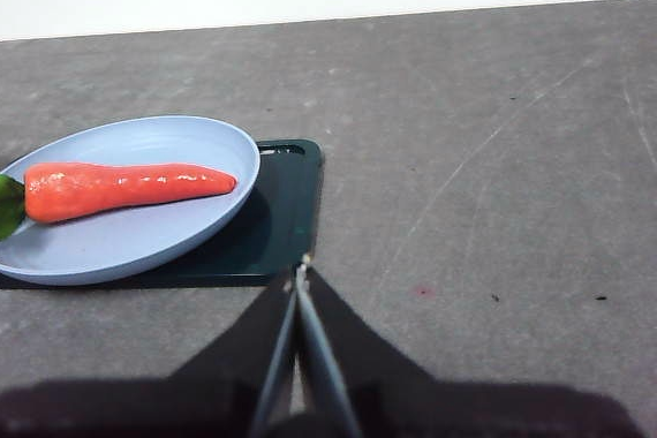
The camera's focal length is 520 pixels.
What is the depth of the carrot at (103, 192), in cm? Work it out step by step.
Real size ≈ 12.7 cm
Endpoints: (25, 192), (226, 192)
Size in pixels = 226 − 25 = 201 px
Distance = focal length × real size / size in pixels = 520 × 12.7 / 201 = 32.9 cm
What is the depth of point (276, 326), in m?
0.095
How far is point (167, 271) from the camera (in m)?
0.307
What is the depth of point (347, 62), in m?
0.573
